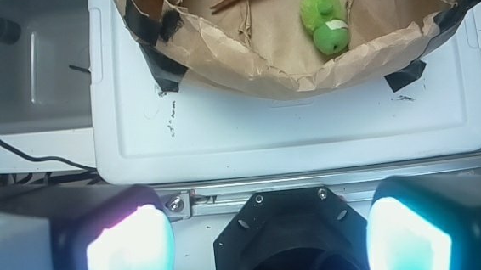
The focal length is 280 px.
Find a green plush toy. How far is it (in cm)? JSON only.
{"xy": [321, 10], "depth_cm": 24.4}
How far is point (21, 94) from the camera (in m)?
0.288
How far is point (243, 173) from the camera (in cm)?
26.9
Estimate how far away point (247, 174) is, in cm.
26.9
